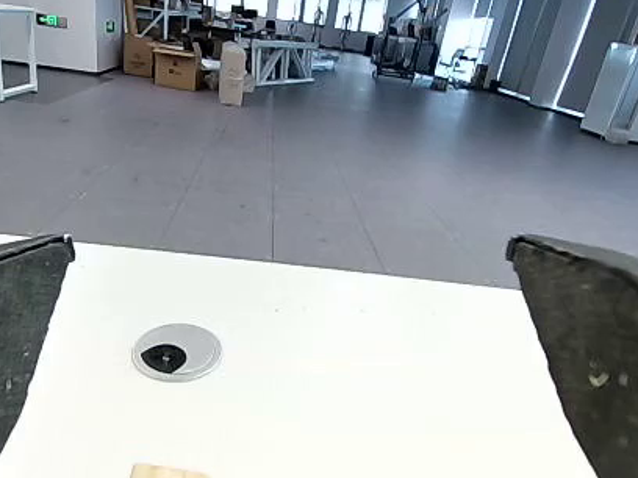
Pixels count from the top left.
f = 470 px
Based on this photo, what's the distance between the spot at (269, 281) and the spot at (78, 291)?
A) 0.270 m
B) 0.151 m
B
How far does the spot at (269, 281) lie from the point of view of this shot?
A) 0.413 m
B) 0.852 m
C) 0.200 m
A
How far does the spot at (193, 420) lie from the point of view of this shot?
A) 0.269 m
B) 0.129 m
A
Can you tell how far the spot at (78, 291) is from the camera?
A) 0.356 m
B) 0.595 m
A
